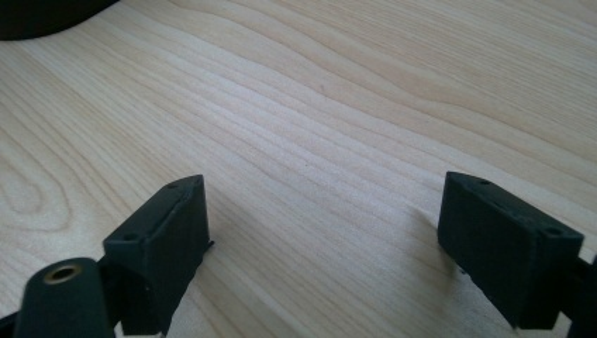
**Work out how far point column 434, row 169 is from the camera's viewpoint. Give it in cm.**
12

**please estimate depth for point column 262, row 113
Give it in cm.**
13

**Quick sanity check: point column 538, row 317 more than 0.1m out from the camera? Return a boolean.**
false

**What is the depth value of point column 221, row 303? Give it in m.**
0.09

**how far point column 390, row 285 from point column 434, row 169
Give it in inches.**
2

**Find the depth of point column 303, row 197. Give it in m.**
0.11

